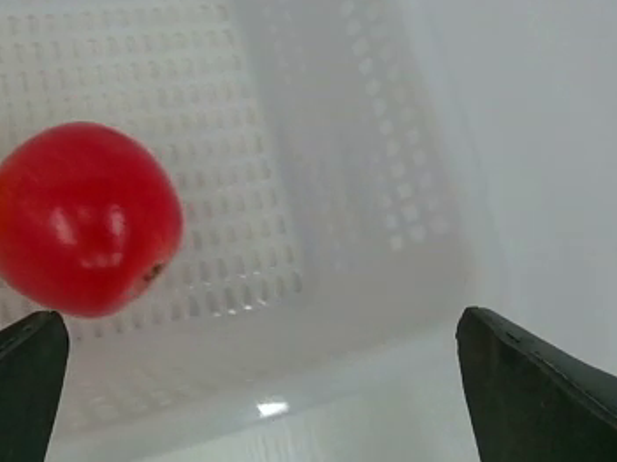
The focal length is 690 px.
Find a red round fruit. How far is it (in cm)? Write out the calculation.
Position in the image: (79, 208)
Endpoints: (7, 158), (151, 278)
Span in the image = sqrt((151 - 7)**2 + (278 - 158)**2) = 187 px
Real span ~ 7.1 cm
Distance = focal length * real span / span in the image = 690 * 7.1 / 187 = 26.2 cm
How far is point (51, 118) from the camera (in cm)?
34.0
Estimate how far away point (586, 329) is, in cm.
41.7
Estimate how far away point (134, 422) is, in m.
0.221
